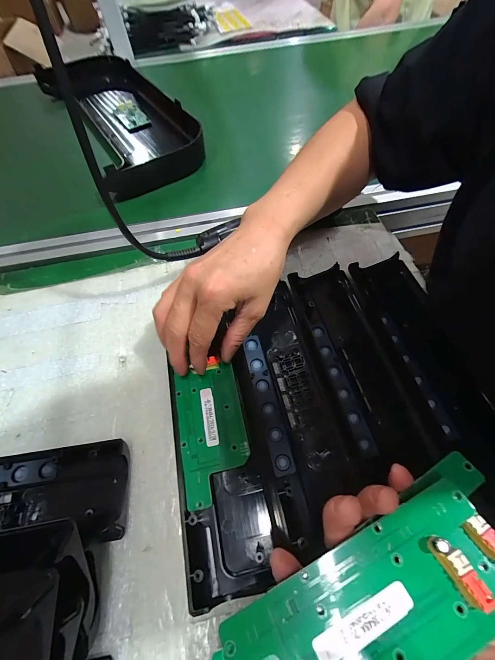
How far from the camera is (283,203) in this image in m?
0.235

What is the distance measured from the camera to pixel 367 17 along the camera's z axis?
78.4 cm

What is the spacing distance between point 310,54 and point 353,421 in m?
0.976

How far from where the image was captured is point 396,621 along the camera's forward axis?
12.6cm

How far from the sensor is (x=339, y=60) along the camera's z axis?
81.8 centimetres

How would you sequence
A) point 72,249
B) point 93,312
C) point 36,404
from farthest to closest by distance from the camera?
1. point 72,249
2. point 93,312
3. point 36,404

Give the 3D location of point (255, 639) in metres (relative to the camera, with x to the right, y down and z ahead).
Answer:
(0.004, 0.144, 0.131)

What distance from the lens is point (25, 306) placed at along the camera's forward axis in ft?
1.073

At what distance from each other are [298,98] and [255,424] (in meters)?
0.998

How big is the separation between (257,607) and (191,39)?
107.5 centimetres

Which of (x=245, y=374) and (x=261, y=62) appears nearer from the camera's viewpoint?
(x=245, y=374)

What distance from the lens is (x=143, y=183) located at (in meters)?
0.421

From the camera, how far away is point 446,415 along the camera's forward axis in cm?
23.6

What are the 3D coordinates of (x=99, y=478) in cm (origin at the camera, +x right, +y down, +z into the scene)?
(-12.2, 12.2, 23.2)

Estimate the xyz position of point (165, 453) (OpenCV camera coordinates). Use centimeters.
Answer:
(-7.0, 10.6, 24.0)

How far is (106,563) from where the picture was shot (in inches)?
8.07

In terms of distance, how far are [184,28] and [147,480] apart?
1.029 m

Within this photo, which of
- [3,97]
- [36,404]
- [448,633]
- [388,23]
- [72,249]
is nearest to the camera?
[448,633]

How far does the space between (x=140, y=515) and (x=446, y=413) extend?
262mm

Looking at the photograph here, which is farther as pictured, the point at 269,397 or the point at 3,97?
the point at 3,97

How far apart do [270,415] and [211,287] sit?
0.404ft

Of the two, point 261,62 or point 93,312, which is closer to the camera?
point 93,312

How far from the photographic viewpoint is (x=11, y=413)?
0.266 m
